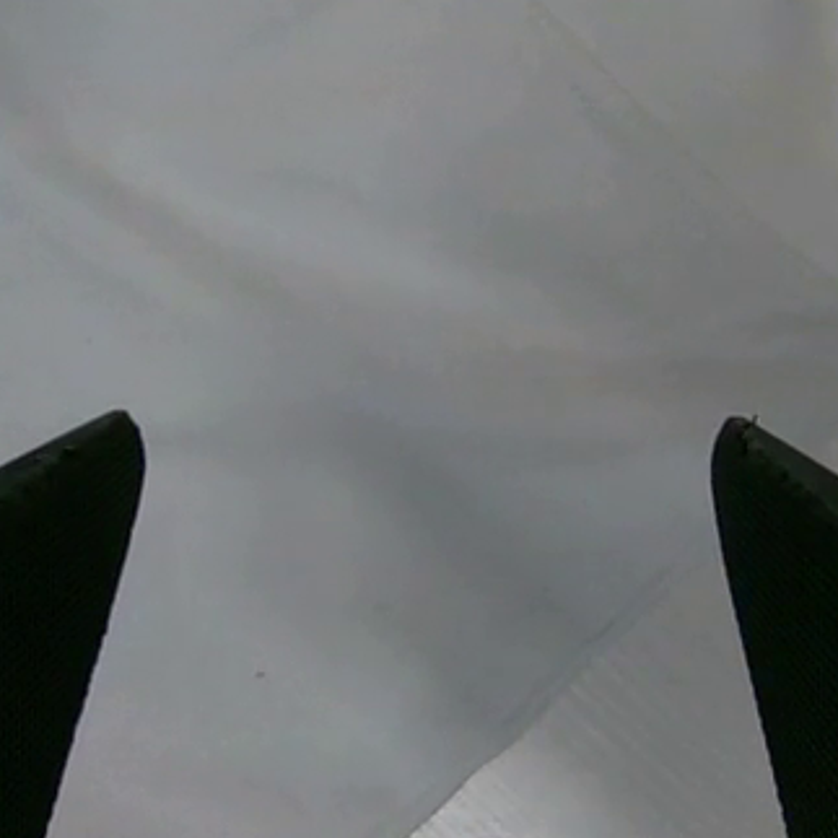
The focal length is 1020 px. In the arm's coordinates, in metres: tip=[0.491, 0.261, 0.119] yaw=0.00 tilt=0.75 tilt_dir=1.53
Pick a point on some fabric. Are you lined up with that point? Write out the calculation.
Fabric: at (403, 94)
Where the gripper would land, going straight down: (425, 339)
Offset right in the image ≈ -0.005 m
Offset up in the image ≈ 0.057 m
Image right, in the arm's axes = (cos(yaw), sin(yaw)) = (cos(0.00), sin(0.00)) = (1.000, 0.000)
Image up, in the arm's axes = (-sin(yaw), cos(yaw)) = (0.000, 1.000)
Move = offset right × image right + offset up × image up = -0.005 × (1.000, 0.000) + 0.057 × (0.000, 1.000) = (-0.005, 0.057) m
Target = tip + move = (0.491, 0.261) + (-0.005, 0.057) = (0.486, 0.318) m
Length of the move = √((-0.005)² + 0.057²) = 0.057 m
Lined up (within 0.02 m)? 0.057 ≥ 0.02, so no
